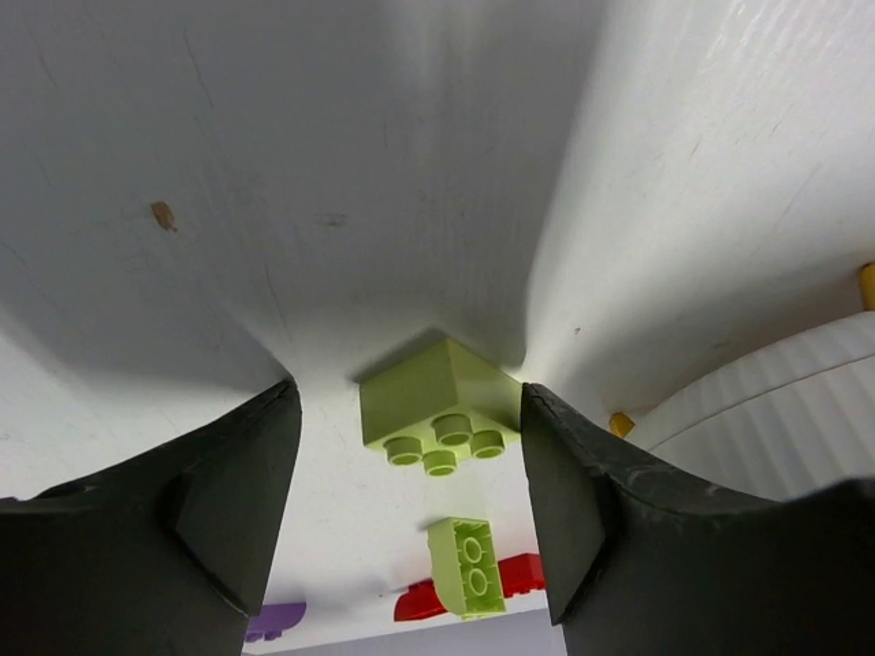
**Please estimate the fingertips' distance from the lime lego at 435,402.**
1.8 cm

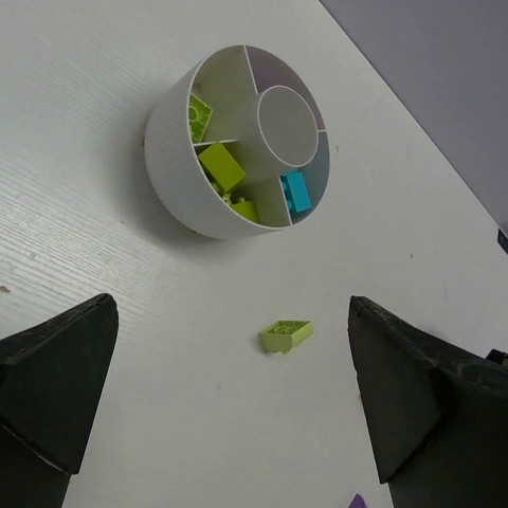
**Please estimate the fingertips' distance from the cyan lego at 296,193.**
21.8 cm

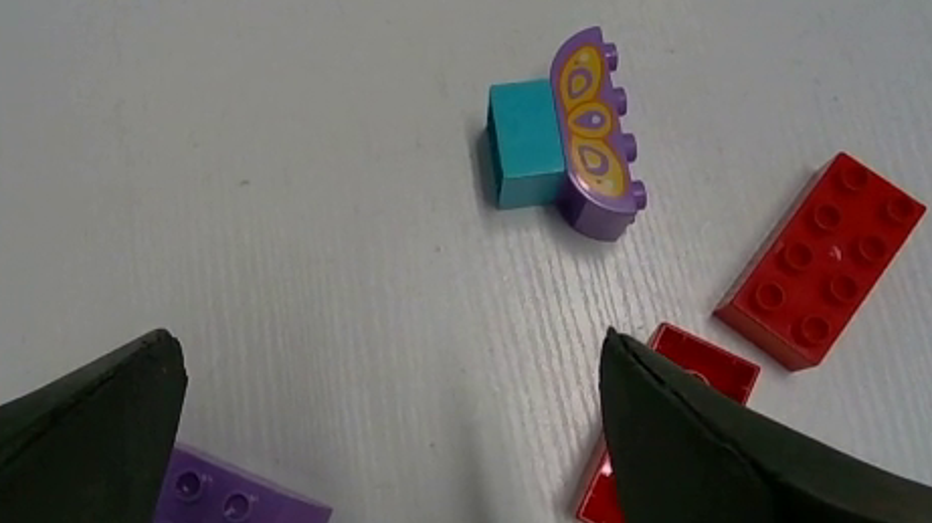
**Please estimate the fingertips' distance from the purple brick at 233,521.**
11.1 cm

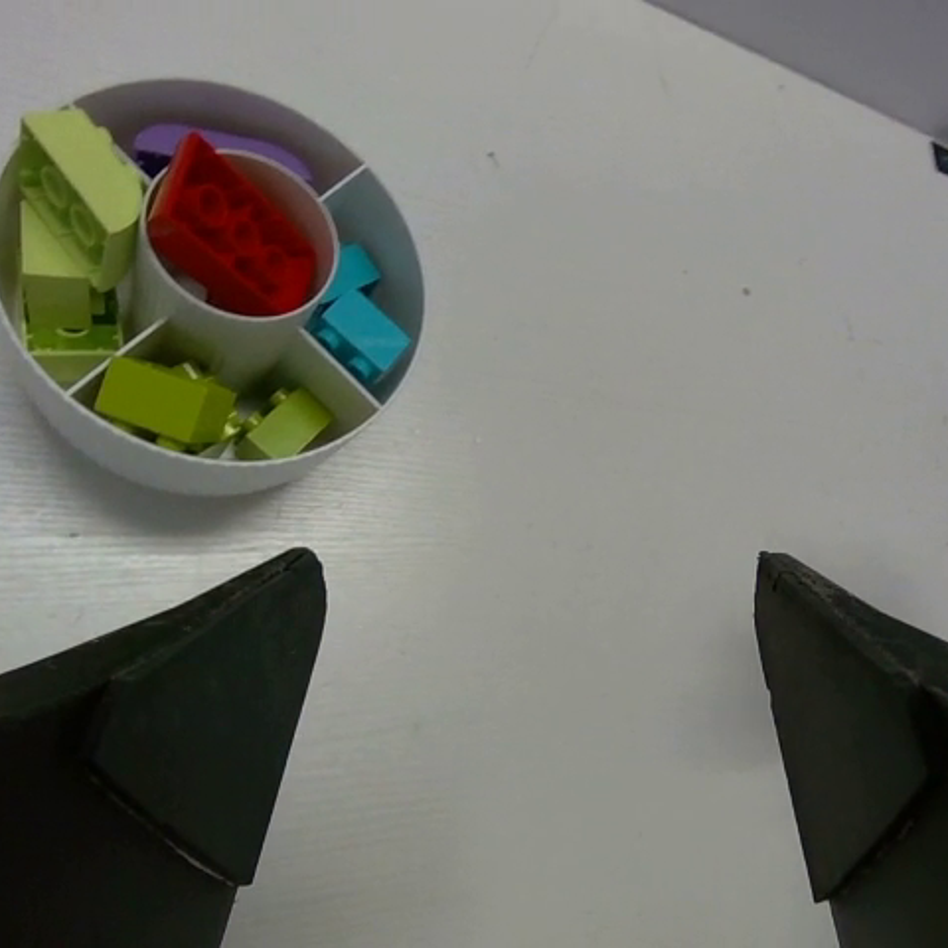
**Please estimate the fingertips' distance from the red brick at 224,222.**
17.8 cm

